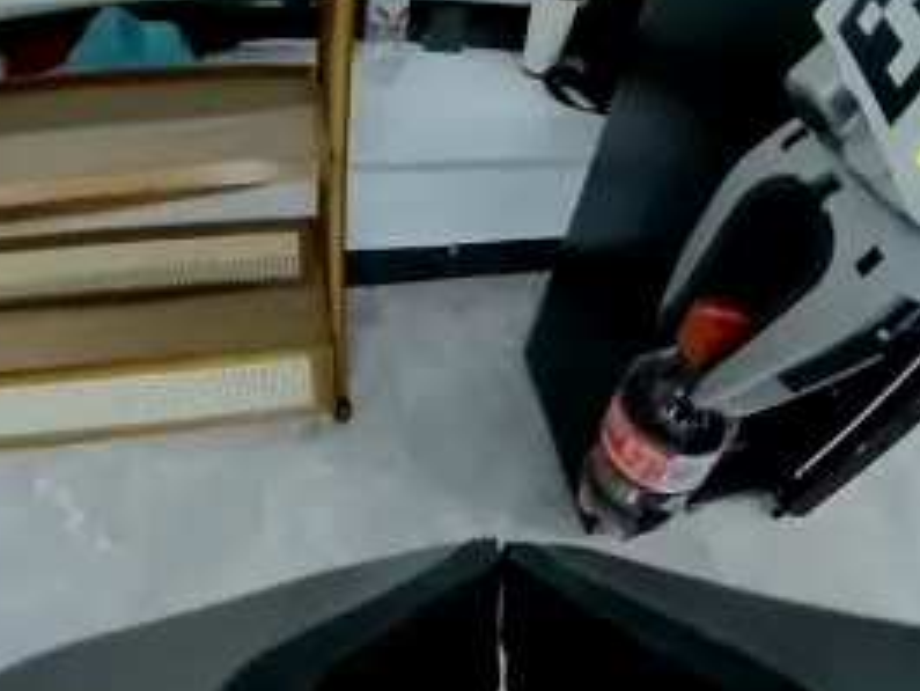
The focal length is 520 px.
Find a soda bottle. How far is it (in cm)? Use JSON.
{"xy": [657, 449], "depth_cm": 21.2}
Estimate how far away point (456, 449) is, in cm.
83.9
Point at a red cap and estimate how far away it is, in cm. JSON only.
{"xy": [720, 324], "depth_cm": 20.7}
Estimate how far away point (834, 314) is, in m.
0.152
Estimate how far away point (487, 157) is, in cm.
91.9
